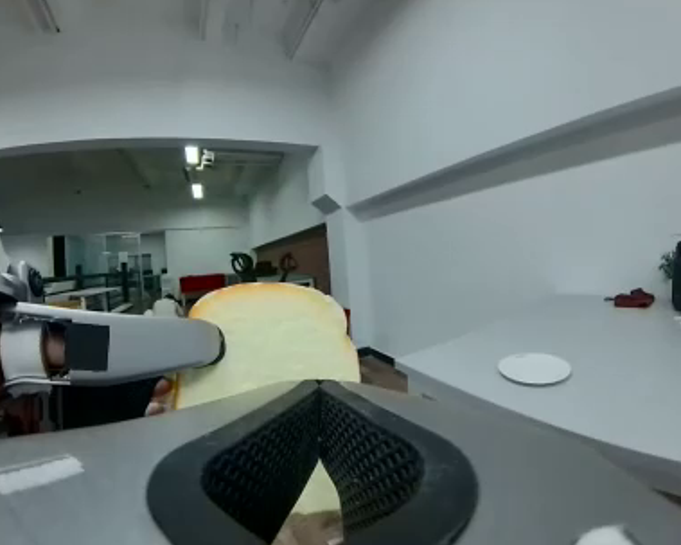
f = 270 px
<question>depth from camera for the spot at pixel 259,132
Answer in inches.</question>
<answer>80.2 inches</answer>
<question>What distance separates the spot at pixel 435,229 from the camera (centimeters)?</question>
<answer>168.5 centimeters</answer>
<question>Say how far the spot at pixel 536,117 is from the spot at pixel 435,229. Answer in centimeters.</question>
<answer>89.3 centimeters</answer>
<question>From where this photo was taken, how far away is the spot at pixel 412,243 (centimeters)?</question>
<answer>188.9 centimeters</answer>
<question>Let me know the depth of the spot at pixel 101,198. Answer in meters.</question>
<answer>4.577 meters</answer>
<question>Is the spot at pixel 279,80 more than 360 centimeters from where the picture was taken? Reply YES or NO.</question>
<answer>NO</answer>
